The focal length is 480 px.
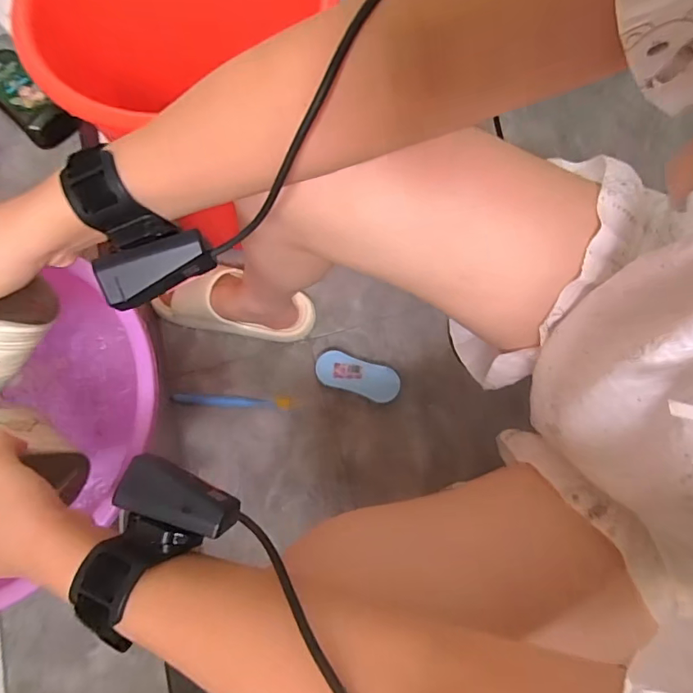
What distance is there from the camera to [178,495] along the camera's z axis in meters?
0.282

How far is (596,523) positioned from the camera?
341mm

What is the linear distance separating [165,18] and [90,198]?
1.669 feet

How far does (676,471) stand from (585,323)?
0.427ft

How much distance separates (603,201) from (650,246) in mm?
52

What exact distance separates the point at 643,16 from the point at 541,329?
0.845 ft

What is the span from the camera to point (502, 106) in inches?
9.41

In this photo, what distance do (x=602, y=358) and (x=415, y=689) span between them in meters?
0.240

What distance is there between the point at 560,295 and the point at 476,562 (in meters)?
0.210

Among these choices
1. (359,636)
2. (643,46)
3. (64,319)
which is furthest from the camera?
(64,319)

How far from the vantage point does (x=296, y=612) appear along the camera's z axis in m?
0.232

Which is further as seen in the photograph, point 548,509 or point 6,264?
point 548,509

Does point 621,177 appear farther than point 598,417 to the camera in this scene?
Yes

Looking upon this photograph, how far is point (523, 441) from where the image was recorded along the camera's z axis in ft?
1.416

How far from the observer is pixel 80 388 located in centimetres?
51.9

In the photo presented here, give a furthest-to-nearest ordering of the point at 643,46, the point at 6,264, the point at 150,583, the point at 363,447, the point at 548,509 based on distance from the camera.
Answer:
the point at 363,447 → the point at 548,509 → the point at 6,264 → the point at 150,583 → the point at 643,46

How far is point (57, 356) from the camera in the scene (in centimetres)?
54.0

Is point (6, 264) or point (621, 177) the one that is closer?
point (6, 264)

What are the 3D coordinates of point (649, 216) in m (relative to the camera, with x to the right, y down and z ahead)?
(0.239, -0.102, 0.376)

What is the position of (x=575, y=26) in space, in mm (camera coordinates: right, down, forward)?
(100, -140, 208)

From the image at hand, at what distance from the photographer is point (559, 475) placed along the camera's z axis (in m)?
0.379

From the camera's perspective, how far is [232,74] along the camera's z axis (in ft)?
0.830

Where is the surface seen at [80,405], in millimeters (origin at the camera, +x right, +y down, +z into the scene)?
(-286, 64, 514)
